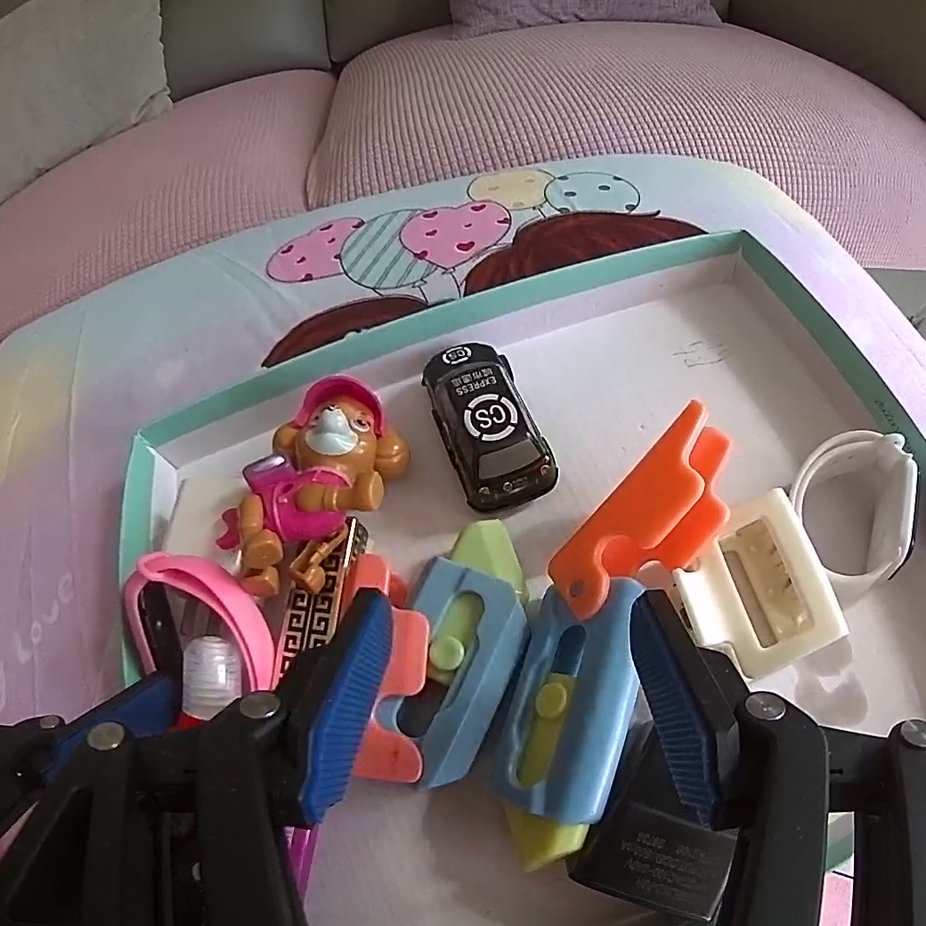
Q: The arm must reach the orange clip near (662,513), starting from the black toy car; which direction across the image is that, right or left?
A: Right.
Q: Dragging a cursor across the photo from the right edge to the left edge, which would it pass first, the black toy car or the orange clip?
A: The orange clip.
